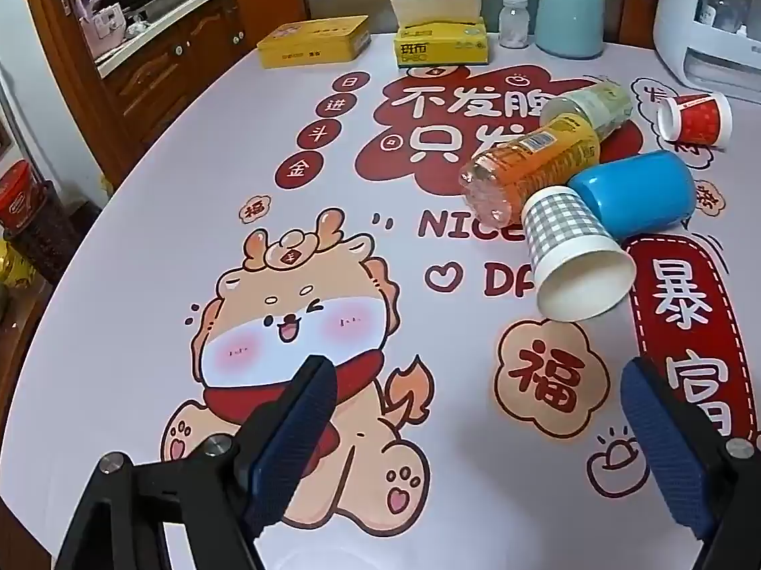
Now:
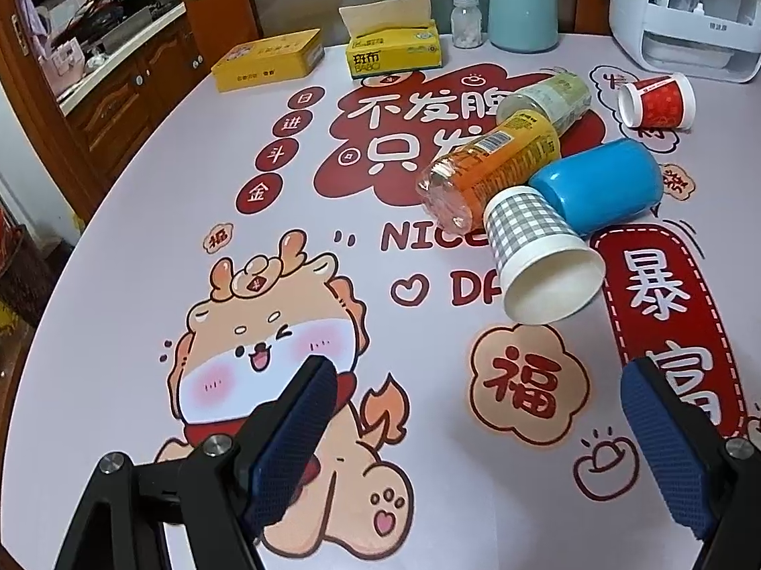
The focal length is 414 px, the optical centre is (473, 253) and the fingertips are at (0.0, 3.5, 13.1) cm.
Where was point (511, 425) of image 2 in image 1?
[531, 416]
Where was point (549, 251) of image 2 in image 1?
[585, 250]
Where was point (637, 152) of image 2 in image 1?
[674, 165]
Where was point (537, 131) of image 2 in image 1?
[580, 135]
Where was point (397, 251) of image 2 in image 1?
[434, 238]
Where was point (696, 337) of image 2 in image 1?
[715, 349]
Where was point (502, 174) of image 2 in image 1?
[544, 174]
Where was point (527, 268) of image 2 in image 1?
[562, 265]
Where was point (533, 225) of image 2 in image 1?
[571, 224]
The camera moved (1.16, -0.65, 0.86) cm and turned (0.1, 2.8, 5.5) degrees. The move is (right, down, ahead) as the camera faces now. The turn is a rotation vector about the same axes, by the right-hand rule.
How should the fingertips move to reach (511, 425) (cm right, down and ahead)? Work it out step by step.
Same point in image 1: (531, 416)
Lens distortion: too large to triangulate
Estimated depth ~ 24.7 cm
Right of the camera ~ 2.4 cm
Down from the camera ~ 11.0 cm
Offset = (right, down, depth) - fingertips = (2.4, 11.0, 24.7) - (0.0, 3.5, 13.1) = (2.4, 7.5, 11.6) cm
Between the fingers? no
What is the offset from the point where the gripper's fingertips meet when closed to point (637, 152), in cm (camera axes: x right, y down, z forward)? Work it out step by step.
Same point in image 1: (674, 165)
Lens distortion: too large to triangulate
Estimated depth ~ 32.1 cm
Right of the camera ~ 13.8 cm
Down from the camera ~ -8.5 cm
Offset = (right, down, depth) - fingertips = (13.8, -8.5, 32.1) - (0.0, 3.5, 13.1) = (13.8, -12.0, 19.0) cm
Between the fingers? no
